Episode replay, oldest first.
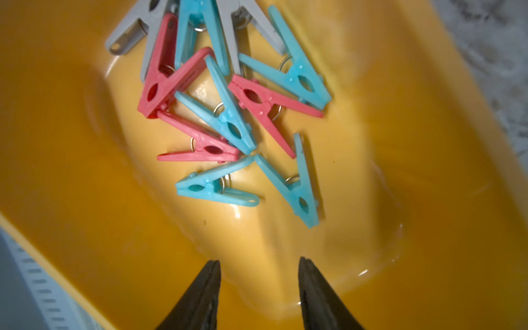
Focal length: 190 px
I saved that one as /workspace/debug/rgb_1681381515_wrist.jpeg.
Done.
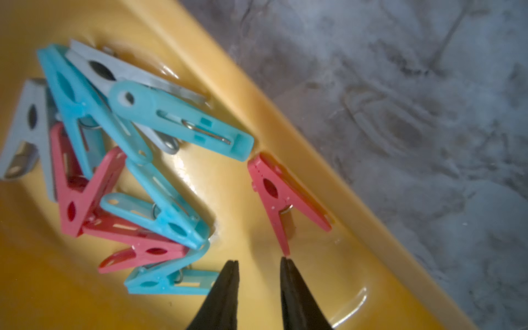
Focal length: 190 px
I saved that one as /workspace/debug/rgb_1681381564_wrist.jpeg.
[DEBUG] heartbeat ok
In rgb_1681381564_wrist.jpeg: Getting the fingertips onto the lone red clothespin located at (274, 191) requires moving 1 cm to the right, 3 cm up and 2 cm forward.
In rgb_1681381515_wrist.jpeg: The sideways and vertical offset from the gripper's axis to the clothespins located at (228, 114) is 2 cm to the left and 6 cm up.
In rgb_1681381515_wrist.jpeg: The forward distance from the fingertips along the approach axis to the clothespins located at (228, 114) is 5 cm.
